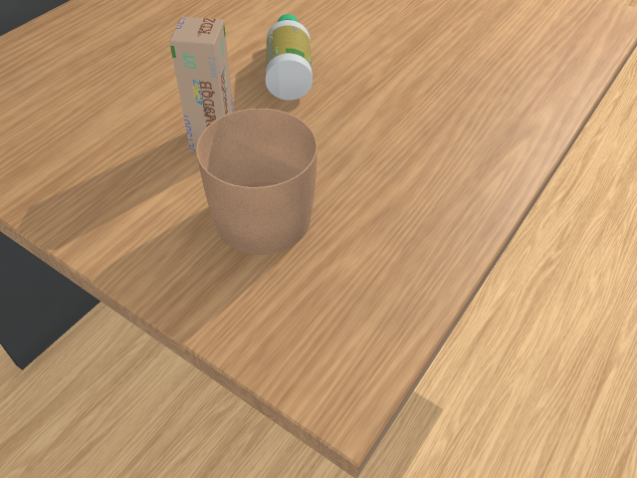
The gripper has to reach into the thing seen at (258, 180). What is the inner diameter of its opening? 11 centimetres
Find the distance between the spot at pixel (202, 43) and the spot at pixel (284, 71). 16 centimetres
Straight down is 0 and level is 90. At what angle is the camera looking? 40°
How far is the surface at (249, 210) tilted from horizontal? 88°
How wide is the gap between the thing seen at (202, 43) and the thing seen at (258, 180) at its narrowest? 5 centimetres
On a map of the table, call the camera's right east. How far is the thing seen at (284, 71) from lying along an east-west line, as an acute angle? 87°
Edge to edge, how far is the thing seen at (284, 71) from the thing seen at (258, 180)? 15 centimetres
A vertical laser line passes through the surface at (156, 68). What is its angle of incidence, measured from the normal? 0°
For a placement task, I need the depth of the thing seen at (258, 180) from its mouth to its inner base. 10 centimetres
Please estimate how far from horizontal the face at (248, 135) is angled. 88°
